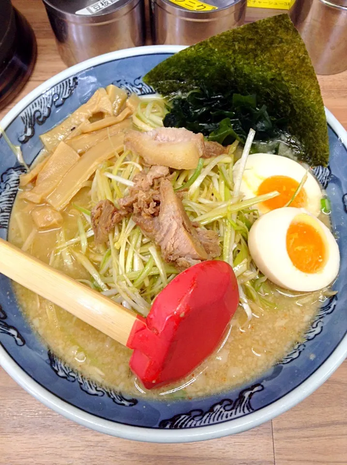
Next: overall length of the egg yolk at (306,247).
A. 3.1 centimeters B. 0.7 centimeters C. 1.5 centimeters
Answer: A. 3.1 centimeters
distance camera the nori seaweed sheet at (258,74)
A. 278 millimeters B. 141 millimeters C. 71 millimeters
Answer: A. 278 millimeters
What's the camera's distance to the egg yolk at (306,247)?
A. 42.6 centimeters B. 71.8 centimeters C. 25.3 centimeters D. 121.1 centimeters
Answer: C. 25.3 centimeters
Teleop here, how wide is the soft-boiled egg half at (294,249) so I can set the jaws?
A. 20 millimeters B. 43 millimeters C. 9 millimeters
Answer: B. 43 millimeters
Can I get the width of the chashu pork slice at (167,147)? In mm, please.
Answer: 22 millimeters
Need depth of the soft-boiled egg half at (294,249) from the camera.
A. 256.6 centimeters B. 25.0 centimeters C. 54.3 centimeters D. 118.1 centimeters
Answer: B. 25.0 centimeters
